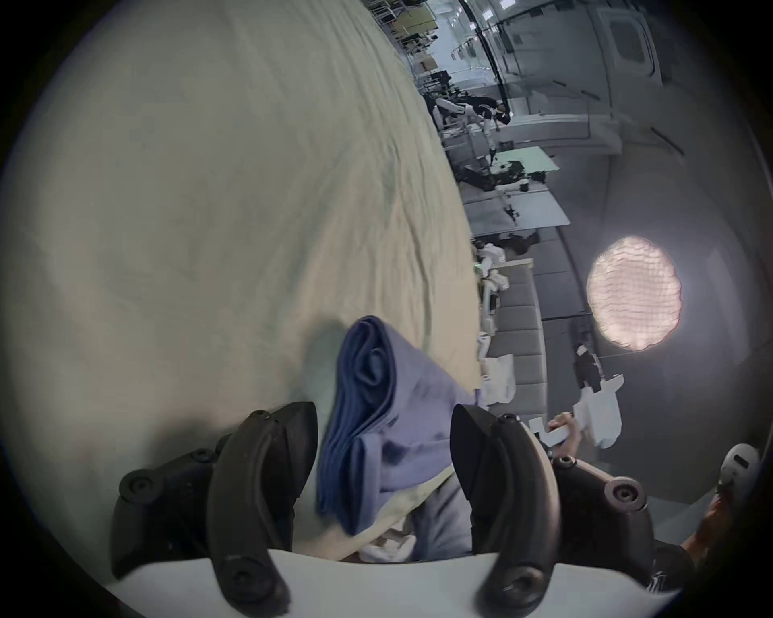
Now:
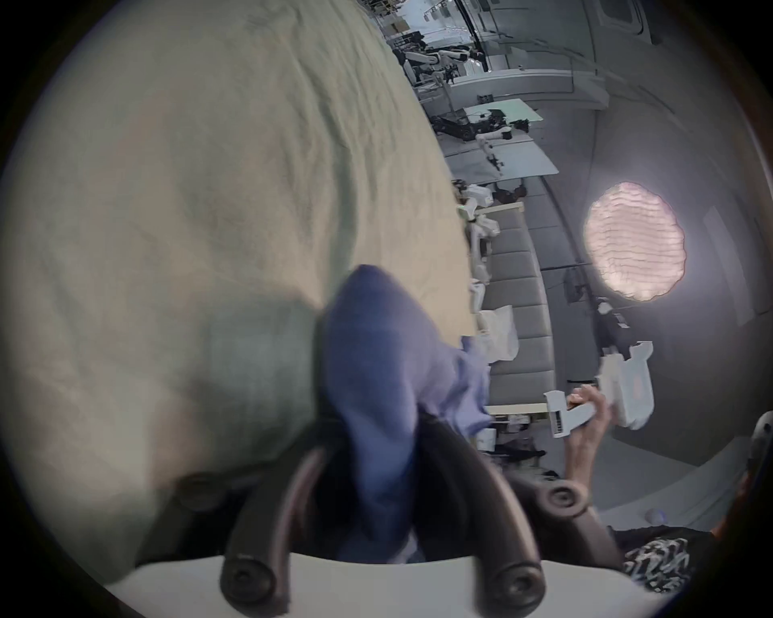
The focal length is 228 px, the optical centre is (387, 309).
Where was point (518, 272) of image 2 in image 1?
[522, 325]
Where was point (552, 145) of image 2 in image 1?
[567, 192]
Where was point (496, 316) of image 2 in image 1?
[498, 363]
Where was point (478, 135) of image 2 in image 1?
[498, 187]
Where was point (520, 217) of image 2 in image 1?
[528, 273]
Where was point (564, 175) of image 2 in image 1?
[577, 223]
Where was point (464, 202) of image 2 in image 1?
[480, 260]
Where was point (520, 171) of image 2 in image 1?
[534, 222]
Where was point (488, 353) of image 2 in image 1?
[488, 395]
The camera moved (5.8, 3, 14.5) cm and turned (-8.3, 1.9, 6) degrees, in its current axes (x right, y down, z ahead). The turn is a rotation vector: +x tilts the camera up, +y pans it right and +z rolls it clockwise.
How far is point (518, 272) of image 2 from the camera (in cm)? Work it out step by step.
In image 1: (522, 325)
Lens distortion: too large to triangulate
Depth ≈ 106.9 cm
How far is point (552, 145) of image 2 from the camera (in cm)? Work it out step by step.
In image 1: (567, 192)
Lens distortion: too large to triangulate
Depth ≈ 458.4 cm
